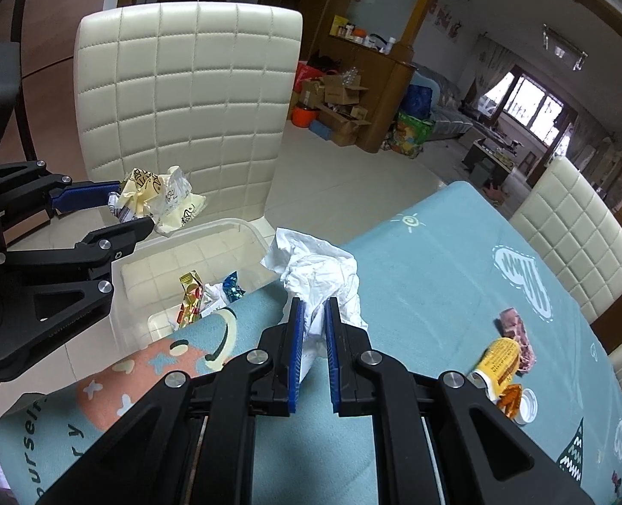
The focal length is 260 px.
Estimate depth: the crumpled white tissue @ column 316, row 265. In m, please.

0.14 m

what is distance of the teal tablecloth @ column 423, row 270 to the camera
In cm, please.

27 cm

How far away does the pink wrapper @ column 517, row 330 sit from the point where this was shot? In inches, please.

9 in

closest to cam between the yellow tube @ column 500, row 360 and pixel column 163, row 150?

the yellow tube @ column 500, row 360

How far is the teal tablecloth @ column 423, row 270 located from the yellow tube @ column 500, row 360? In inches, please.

5 in

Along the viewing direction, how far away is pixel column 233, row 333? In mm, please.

174 mm

